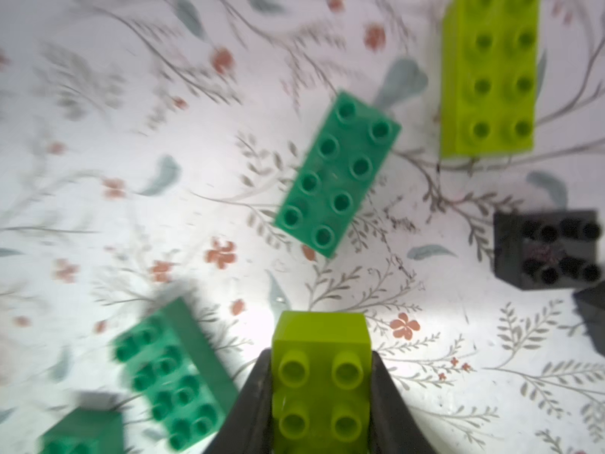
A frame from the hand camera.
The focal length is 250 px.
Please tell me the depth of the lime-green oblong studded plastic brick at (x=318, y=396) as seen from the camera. Approx. 7.9 centimeters.
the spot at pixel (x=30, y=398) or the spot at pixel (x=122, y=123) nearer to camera The spot at pixel (x=122, y=123).
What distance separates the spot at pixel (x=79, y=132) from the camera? Approx. 14.8 centimeters.
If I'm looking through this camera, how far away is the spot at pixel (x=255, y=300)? Approx. 14.3 centimeters.
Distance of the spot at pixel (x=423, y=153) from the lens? Approx. 12.4 centimeters.
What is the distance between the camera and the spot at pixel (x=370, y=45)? Approx. 12.3 centimeters.
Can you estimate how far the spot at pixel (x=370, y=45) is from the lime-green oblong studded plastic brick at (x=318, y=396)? Approx. 14.3 centimeters.
